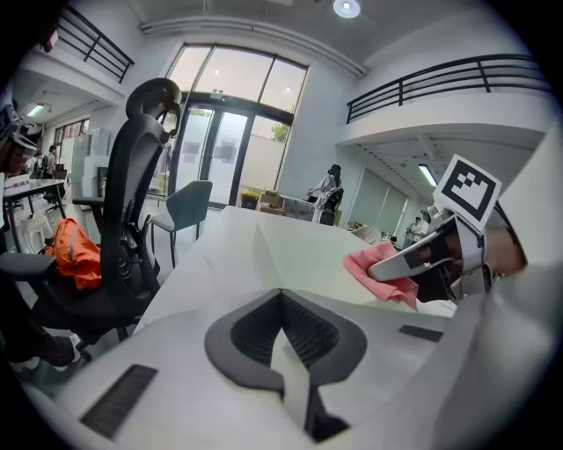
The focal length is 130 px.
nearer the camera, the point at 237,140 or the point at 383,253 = The point at 383,253.
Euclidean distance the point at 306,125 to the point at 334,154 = 103 cm.
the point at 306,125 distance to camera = 275 cm.
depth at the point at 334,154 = 311 cm.
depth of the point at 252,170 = 311 cm.
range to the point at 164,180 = 240 cm.
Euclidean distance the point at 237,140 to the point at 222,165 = 70 cm.
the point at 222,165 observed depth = 288 cm.
